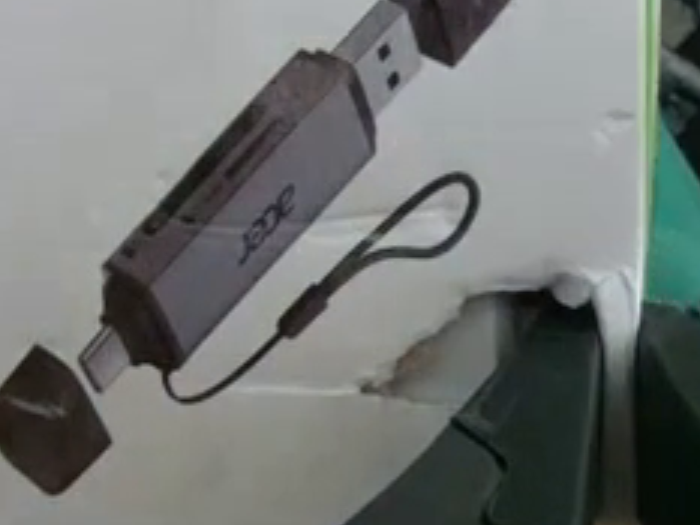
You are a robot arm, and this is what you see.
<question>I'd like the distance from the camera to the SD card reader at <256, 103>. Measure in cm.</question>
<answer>approx. 10 cm</answer>
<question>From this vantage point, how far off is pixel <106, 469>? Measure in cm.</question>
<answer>approx. 11 cm</answer>
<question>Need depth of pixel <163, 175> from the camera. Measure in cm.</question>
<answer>approx. 11 cm</answer>
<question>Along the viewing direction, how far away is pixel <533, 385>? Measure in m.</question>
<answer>approx. 0.08 m</answer>
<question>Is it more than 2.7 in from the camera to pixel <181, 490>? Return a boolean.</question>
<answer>true</answer>
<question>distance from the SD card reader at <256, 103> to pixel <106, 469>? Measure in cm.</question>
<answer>approx. 4 cm</answer>
